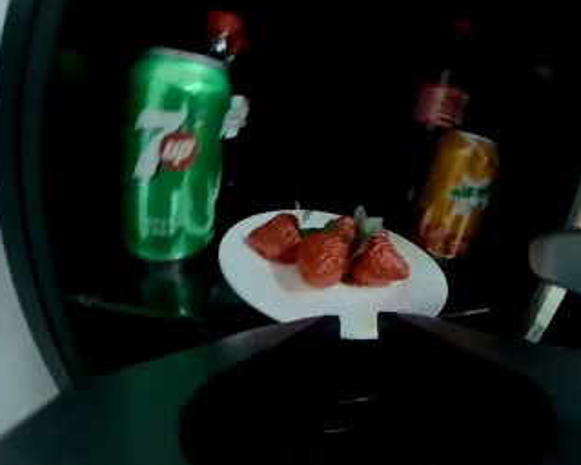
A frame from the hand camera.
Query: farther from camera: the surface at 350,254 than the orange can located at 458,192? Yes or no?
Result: No
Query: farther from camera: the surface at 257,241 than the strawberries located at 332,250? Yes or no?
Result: Yes
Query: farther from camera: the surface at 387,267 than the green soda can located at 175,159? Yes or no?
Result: Yes
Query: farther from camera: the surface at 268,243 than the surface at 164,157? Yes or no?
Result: Yes
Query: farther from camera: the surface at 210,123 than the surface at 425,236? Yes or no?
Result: No
